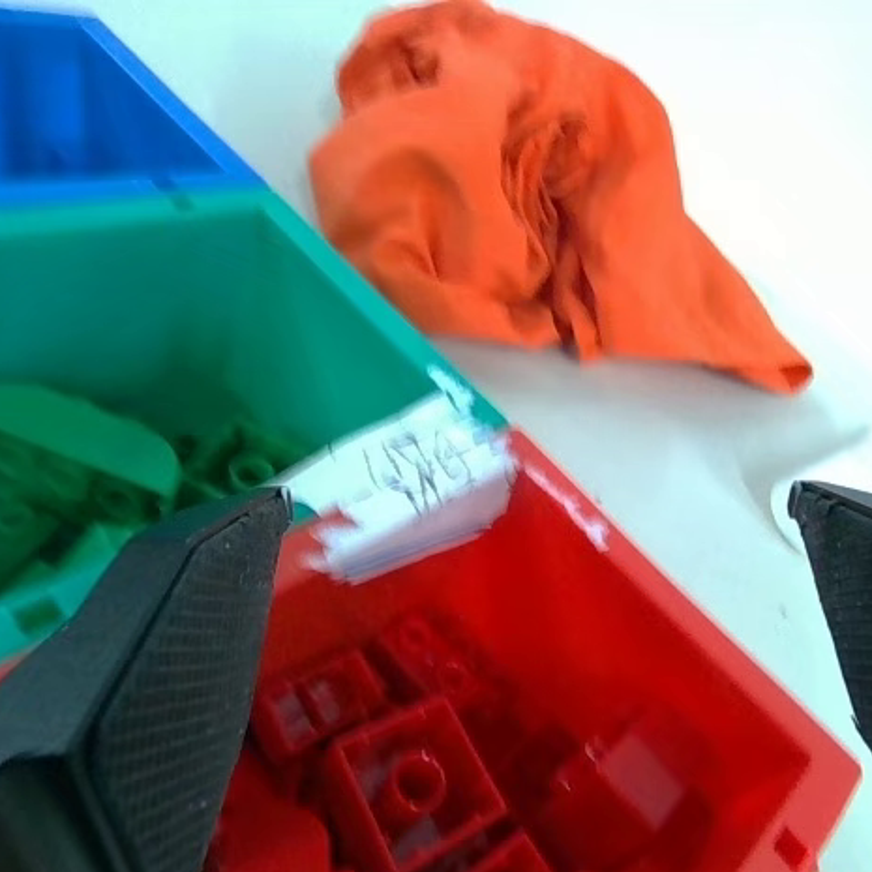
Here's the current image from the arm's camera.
Input: Listing them right to left as the camera sees them, which should I name first, the blue block at pixel (42,111) or the small red plastic brick at pixel (409,788)?
Output: the small red plastic brick
Input: If the items were numbered upward starting from the bottom of the picture, which of the small red plastic brick at pixel (409,788) or the blue block at pixel (42,111) gets the larger number?
Output: the blue block
Input: Scanning the photo from top to bottom, do you reach the small red plastic brick at pixel (409,788) after the blue block at pixel (42,111)?
Output: yes
Input: Would 'it's to the right of the blue block at pixel (42,111)' be a correct hint for locating the small red plastic brick at pixel (409,788) in this photo?
Output: yes
